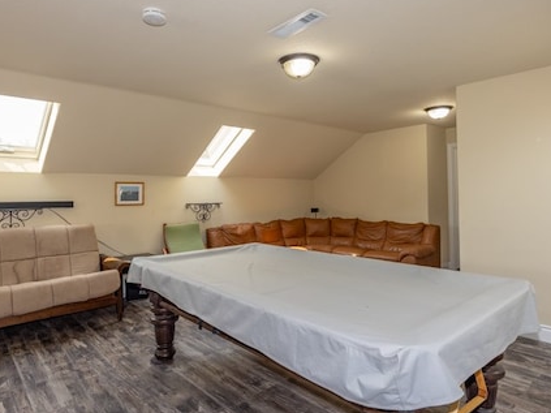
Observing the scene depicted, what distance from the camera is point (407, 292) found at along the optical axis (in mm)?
1979

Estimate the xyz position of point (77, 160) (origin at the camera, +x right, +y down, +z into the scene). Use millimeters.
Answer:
(-2445, -570, 4506)

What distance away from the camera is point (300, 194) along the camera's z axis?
7.34 metres

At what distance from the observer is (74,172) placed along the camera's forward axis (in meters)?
4.68

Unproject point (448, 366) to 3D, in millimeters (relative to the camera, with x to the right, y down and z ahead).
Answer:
(602, 554, 1238)

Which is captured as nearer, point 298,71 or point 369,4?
point 369,4

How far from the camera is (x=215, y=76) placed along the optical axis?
134 inches

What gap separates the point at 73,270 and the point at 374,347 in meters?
4.08

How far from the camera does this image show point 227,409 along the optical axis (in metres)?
2.32

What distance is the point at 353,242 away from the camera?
20.4 feet

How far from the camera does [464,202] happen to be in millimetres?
3745

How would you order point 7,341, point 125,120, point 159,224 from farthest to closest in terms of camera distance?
1. point 159,224
2. point 125,120
3. point 7,341

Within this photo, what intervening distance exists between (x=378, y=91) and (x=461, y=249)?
6.35 ft

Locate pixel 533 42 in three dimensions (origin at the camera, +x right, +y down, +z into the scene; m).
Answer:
(1.93, -1.23, 2.60)

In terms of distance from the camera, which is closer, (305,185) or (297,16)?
(297,16)

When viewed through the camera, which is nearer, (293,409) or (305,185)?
(293,409)

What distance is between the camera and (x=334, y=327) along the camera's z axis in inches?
54.9

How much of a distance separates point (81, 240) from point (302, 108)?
10.5 ft

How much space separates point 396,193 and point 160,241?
3.92 metres

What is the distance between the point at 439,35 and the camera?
2.51m

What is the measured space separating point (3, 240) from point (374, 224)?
5081mm

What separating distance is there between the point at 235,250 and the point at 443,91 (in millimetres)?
2858

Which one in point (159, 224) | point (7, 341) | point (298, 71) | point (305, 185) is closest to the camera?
point (298, 71)
